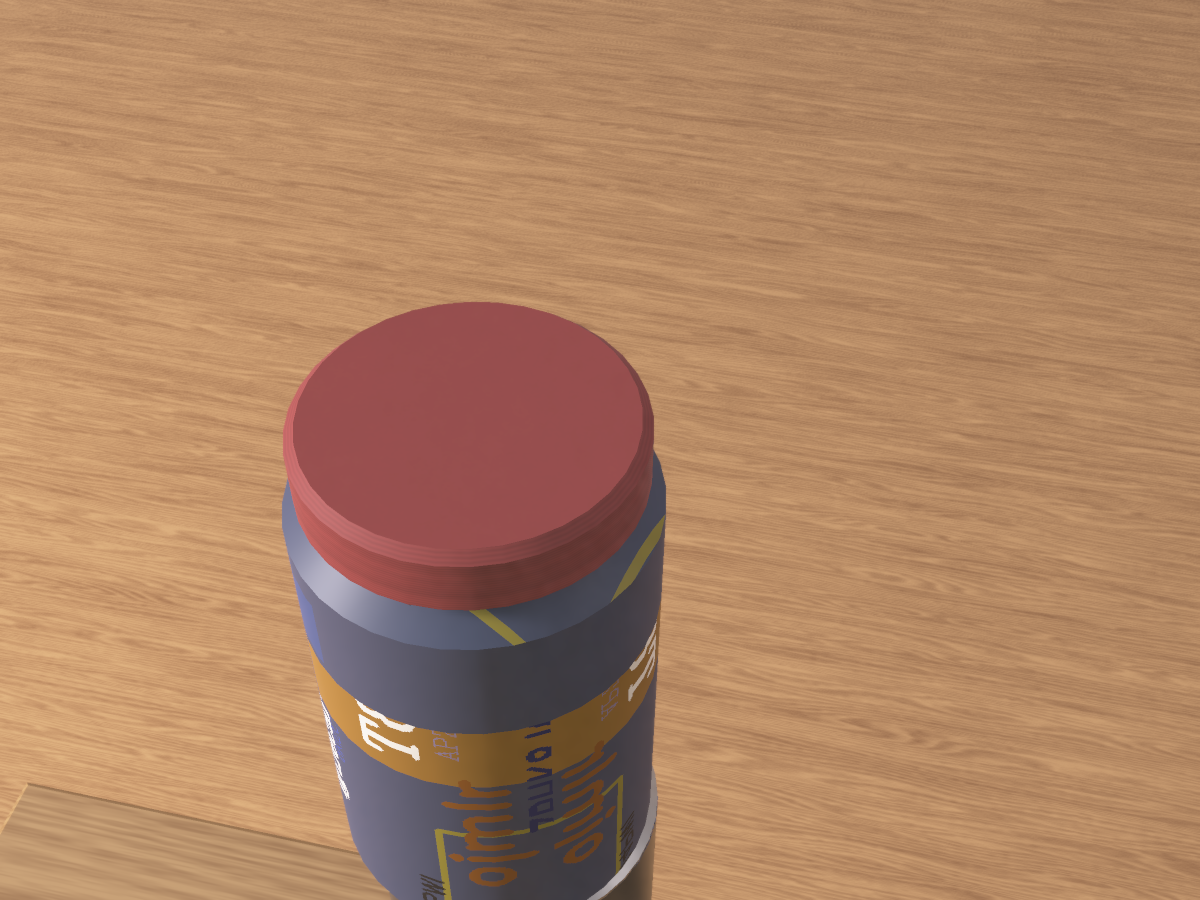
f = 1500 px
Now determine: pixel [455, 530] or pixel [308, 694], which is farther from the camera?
pixel [308, 694]
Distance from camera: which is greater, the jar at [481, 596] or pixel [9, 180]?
pixel [9, 180]
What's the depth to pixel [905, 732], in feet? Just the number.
4.5
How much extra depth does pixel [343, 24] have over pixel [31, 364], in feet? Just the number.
1.7
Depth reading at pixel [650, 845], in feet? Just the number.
1.1
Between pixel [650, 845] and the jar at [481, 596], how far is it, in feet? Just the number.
0.4
